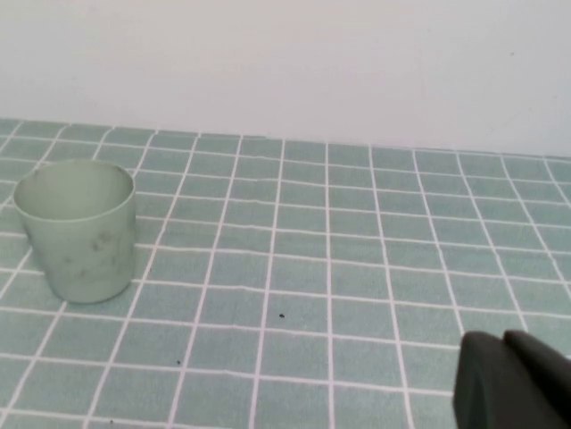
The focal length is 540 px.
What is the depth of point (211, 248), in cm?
46.8
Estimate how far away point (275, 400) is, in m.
0.345
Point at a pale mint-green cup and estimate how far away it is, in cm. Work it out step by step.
Position in the image: (74, 205)
Opposite edges: (74, 160), (74, 301)
Span in the image = 301 − 160 = 141 px
Physical span ≈ 10.2 cm
Distance from the camera = focal length × physical span / span in the image = 540 × 10.2 / 141 = 39.1 cm
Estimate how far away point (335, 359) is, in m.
0.377
